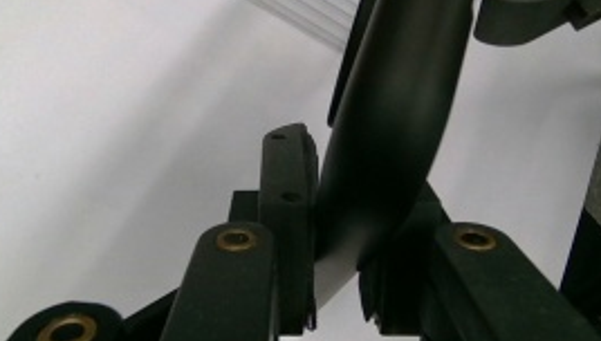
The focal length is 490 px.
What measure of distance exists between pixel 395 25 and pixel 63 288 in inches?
8.06

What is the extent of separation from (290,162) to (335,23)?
0.22 m

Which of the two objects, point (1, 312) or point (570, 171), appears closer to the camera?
point (1, 312)

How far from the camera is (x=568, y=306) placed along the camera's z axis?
0.202 ft

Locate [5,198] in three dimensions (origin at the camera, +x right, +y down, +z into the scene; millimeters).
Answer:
(-137, 13, 224)

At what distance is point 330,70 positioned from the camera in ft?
0.95

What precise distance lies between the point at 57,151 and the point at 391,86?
0.22 metres

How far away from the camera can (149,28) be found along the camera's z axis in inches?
10.70

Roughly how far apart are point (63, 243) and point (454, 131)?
0.22m

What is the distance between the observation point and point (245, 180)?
0.829 ft

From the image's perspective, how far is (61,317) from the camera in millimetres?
62

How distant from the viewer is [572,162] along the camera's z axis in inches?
11.96

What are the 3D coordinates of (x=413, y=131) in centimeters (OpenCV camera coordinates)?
(1.5, -0.5, 6.6)

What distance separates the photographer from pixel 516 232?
277mm

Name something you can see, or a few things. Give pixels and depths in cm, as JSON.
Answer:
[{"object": "curved case", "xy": [400, 90], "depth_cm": 6.5}]

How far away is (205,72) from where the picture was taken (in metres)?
0.27

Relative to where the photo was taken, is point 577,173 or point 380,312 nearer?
point 380,312

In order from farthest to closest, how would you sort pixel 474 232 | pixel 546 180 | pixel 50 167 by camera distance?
1. pixel 546 180
2. pixel 50 167
3. pixel 474 232
